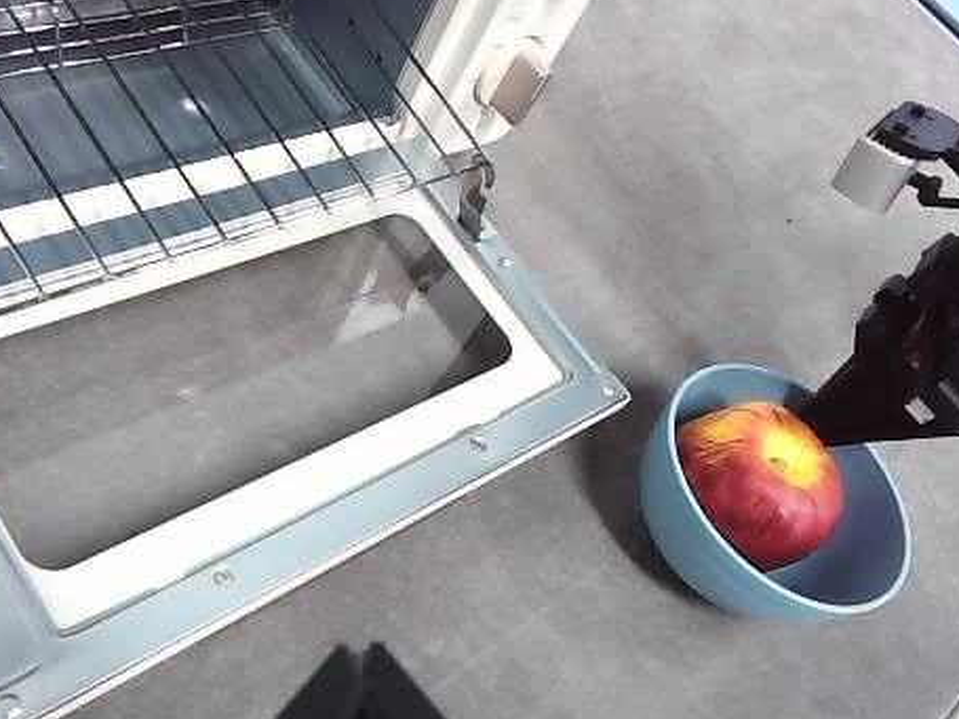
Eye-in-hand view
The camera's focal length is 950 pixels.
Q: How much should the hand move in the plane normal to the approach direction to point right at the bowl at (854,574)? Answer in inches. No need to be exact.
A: right by 8, down by 5
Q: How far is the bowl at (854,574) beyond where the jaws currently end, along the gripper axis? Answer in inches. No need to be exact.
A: 11
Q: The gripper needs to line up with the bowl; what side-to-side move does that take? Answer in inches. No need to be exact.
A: right by 8
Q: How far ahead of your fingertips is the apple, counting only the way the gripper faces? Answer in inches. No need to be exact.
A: 10
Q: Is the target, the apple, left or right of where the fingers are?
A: right
